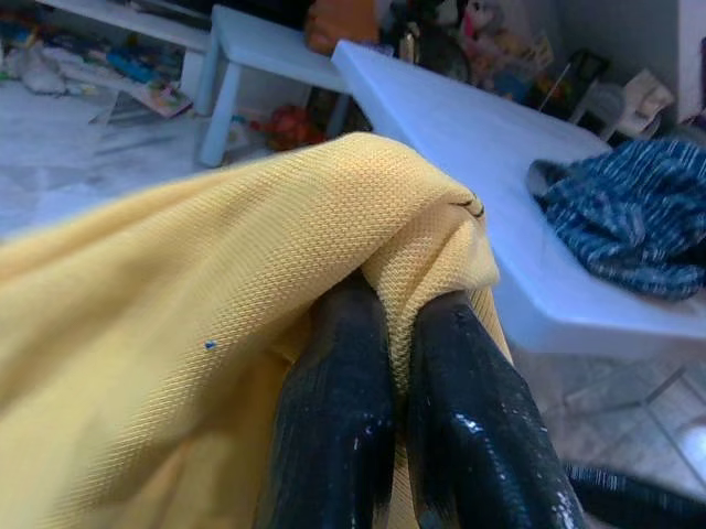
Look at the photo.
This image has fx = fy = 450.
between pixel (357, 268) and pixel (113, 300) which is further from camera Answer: Pixel (113, 300).
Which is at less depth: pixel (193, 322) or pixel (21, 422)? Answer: Pixel (193, 322).
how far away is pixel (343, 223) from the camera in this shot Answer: 7.3cm.
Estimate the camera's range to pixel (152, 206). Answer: 11.0cm.
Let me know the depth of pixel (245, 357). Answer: 7.7cm.
